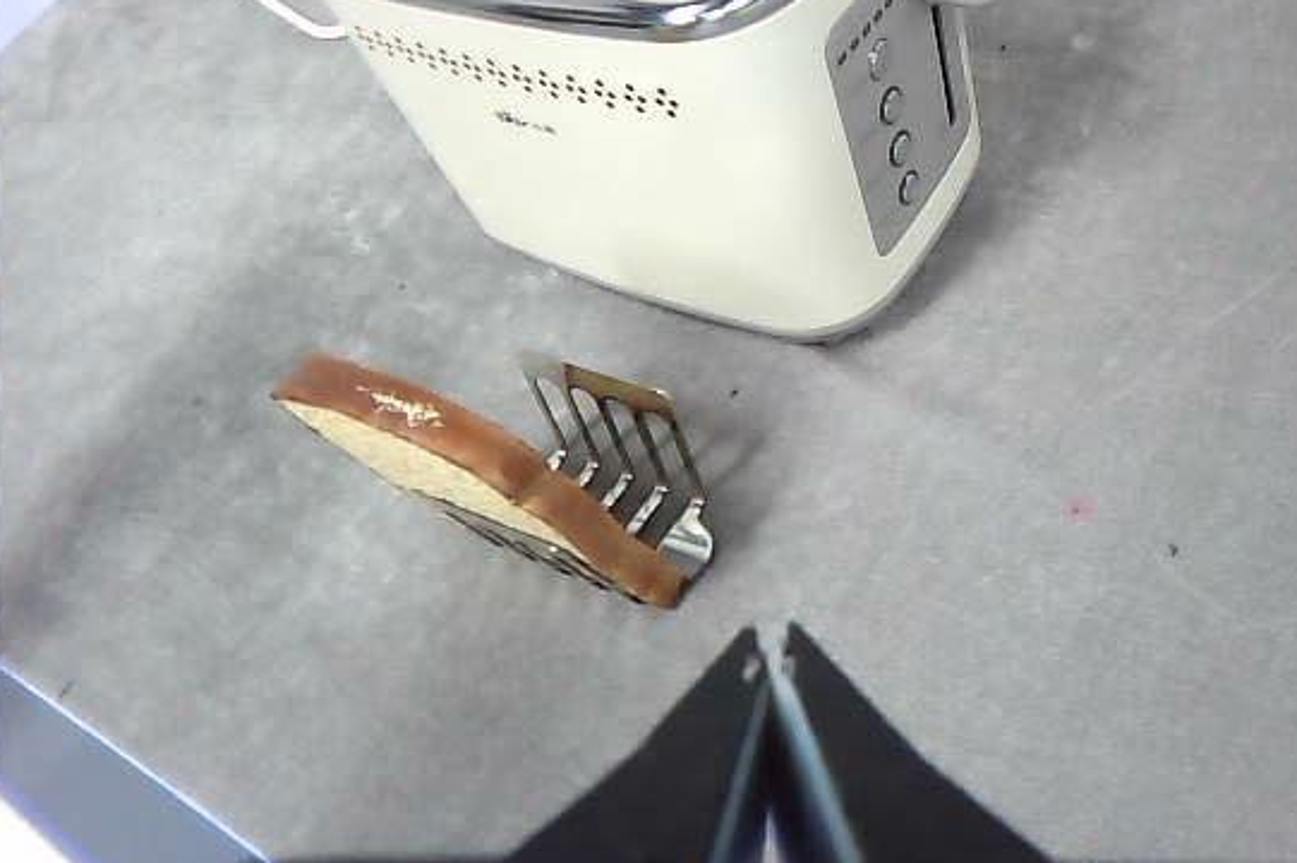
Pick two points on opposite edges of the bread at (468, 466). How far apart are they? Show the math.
Real span ≈ 16.1 cm
Edge pixels: (288, 373), (682, 577)
Span in pixels = sqrt((682 - 288)^2 + (577 - 373)^2) = 444 px
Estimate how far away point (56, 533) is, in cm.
54.1
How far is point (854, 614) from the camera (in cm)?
40.5
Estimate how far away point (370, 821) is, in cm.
41.1
